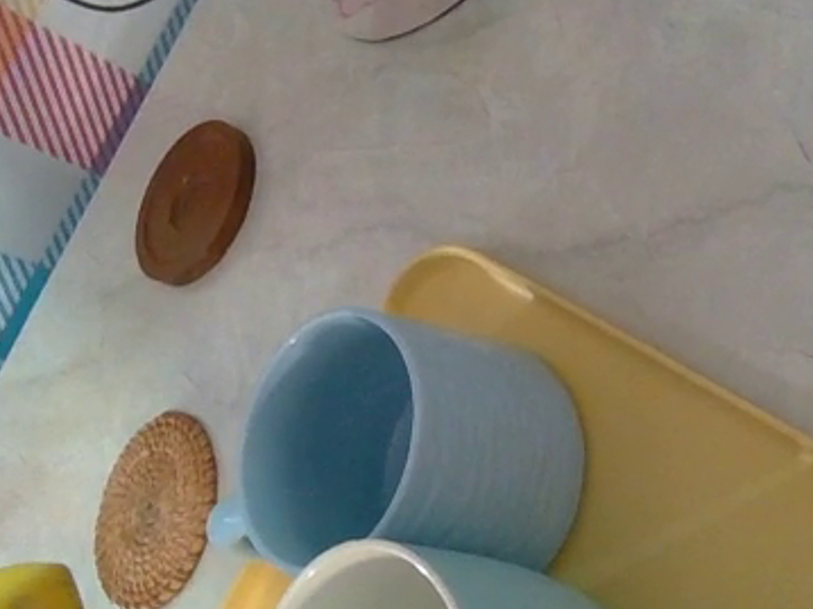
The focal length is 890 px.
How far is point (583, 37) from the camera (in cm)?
40.5
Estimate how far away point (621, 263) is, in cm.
35.2
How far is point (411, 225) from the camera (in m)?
0.44
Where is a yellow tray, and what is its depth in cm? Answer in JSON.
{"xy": [782, 585], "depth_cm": 27.2}
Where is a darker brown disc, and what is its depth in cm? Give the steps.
Position in the image: (198, 191)
Edge pixels: (166, 281), (226, 122)
Size in the image = sqrt((226 - 166)^2 + (281 - 122)^2) = 170 px
True size: about 10.6 cm
Depth = focal length * true size / size in the image = 890 * 10.6 / 170 = 55.5 cm
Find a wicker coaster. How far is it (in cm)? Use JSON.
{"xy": [159, 496], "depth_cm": 48.6}
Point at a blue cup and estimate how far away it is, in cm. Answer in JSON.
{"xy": [485, 467], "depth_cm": 28.6}
